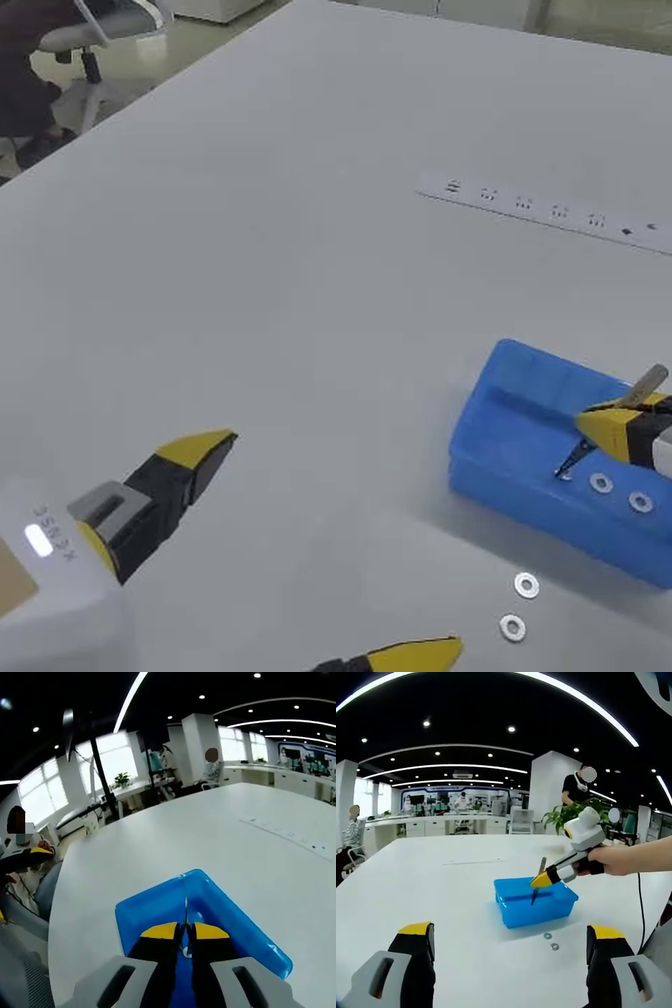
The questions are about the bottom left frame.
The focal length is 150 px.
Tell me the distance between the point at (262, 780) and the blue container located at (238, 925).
12.1 ft

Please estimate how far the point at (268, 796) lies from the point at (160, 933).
2.5 ft

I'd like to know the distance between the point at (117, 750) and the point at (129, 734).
2.0 ft

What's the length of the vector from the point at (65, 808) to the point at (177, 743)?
12.3 ft

